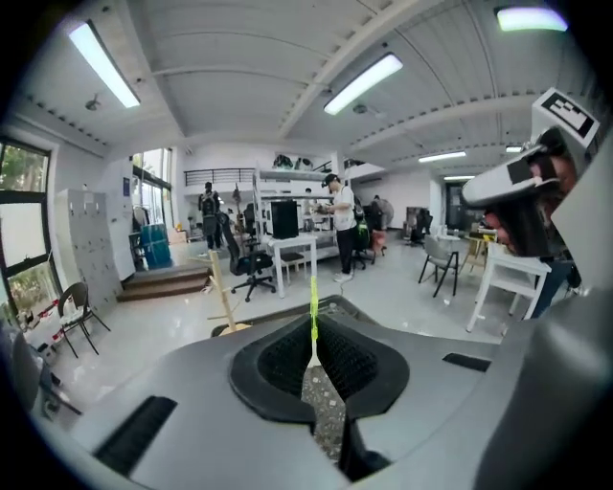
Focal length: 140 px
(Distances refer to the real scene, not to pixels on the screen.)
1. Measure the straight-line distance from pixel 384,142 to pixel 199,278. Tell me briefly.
Between pixel 384,142 and pixel 199,278, the distance is 5.05 metres.
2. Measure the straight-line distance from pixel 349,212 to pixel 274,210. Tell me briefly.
Between pixel 349,212 and pixel 274,210, the distance is 1.12 metres.
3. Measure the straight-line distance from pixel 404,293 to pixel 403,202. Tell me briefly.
Between pixel 404,293 and pixel 403,202, the distance is 4.73 metres.
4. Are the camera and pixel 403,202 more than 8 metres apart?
no
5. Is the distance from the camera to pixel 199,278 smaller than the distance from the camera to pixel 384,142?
yes
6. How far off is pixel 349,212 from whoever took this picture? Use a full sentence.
In this image, the depth of pixel 349,212 is roughly 2.15 metres.
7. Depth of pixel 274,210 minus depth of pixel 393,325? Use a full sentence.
From the viewpoint, pixel 274,210 is farther than pixel 393,325 by approximately 0.47 metres.
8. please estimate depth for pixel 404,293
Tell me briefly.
Judging by eye, pixel 404,293 is 1.80 metres from the camera.
